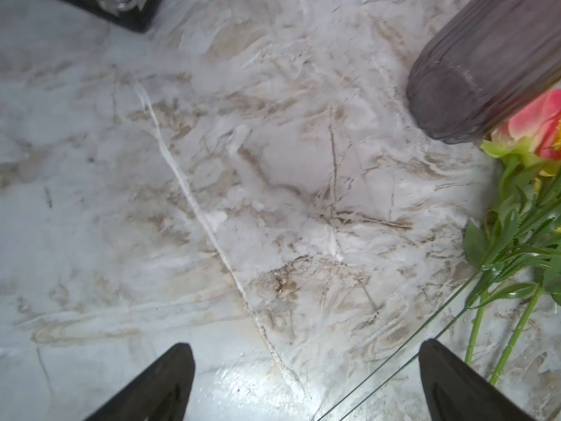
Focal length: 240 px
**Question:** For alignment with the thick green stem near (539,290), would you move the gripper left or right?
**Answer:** The answer is right.

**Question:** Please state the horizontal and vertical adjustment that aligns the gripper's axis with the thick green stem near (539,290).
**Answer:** You'd move 23.9 centimeters right and 8.1 centimeters down.

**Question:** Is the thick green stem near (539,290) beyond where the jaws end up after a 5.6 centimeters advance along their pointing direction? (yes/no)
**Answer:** Yes.

